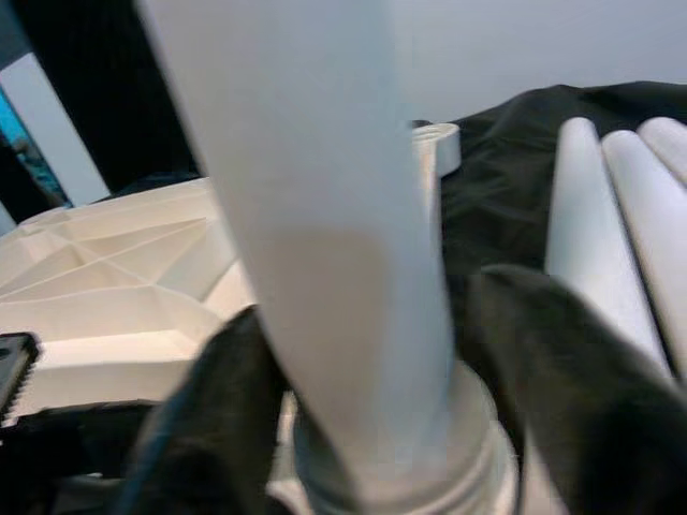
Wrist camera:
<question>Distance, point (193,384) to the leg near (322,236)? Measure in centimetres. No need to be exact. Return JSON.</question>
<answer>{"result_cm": 3}</answer>
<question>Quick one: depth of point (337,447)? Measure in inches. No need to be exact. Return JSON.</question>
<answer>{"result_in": 3}</answer>
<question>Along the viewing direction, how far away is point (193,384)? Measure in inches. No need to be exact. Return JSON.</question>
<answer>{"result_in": 3}</answer>
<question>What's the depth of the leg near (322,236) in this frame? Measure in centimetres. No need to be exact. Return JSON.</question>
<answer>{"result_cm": 6}</answer>
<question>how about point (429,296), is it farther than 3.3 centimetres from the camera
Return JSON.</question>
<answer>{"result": true}</answer>
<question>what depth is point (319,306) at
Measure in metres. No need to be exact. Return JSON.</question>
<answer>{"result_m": 0.07}</answer>
